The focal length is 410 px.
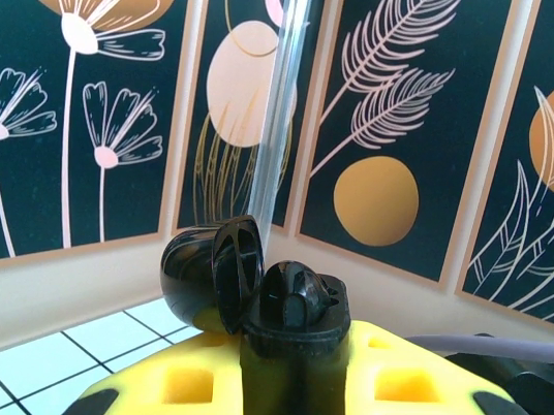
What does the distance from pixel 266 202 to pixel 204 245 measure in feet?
2.80

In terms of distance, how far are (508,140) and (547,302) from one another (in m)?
0.27

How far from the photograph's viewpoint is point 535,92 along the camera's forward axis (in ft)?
2.07

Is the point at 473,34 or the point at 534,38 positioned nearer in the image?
the point at 534,38

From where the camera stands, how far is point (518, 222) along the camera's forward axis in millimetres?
662

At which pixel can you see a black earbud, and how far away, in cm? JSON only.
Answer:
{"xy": [305, 298], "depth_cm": 7.6}

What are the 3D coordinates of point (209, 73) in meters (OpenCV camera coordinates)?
(-0.121, -0.241, 0.731)

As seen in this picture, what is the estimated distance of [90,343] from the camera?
1.896 ft

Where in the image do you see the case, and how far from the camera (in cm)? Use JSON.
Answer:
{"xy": [295, 381], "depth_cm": 7.2}

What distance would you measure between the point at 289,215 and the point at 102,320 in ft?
1.44

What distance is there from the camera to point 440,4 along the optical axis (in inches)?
27.51

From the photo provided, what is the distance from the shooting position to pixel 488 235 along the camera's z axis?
2.267 ft

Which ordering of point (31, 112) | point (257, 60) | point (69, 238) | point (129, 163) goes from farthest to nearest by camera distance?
1. point (257, 60)
2. point (129, 163)
3. point (69, 238)
4. point (31, 112)

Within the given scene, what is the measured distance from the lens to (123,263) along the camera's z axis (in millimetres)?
693

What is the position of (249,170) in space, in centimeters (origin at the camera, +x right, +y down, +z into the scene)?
(-6.0, -8.1, 90.1)

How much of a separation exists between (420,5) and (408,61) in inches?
3.90

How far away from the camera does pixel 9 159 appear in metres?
0.51

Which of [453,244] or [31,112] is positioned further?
[453,244]

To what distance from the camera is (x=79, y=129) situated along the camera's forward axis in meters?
0.57
